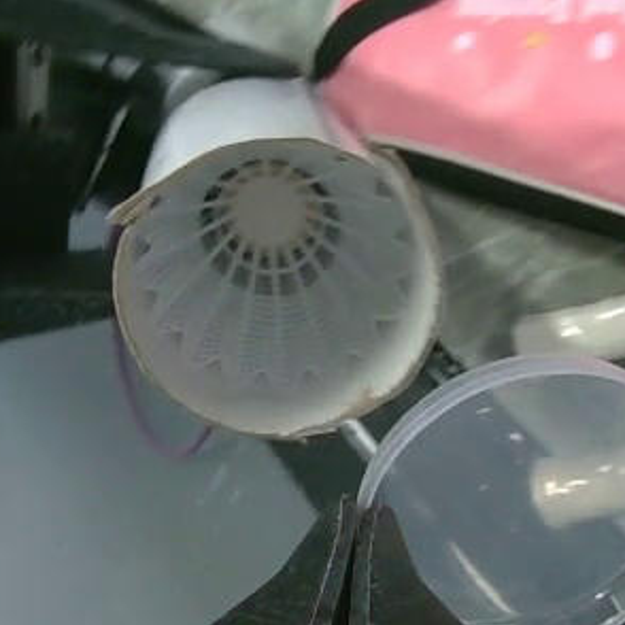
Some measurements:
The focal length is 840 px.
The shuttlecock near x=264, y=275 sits 7.5 inches from the camera.
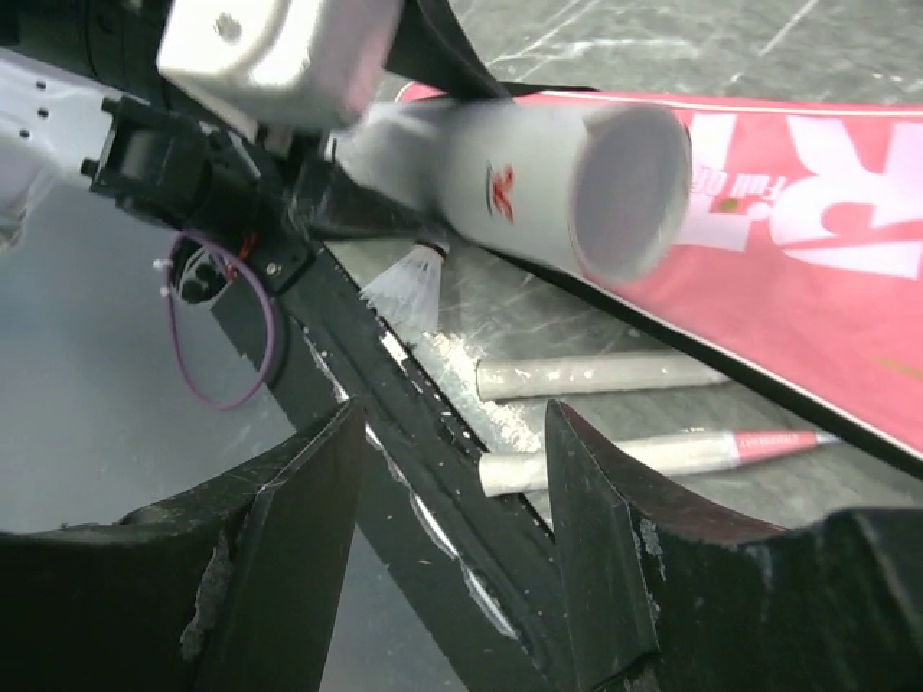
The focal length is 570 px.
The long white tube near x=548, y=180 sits 8.0 inches from the camera.
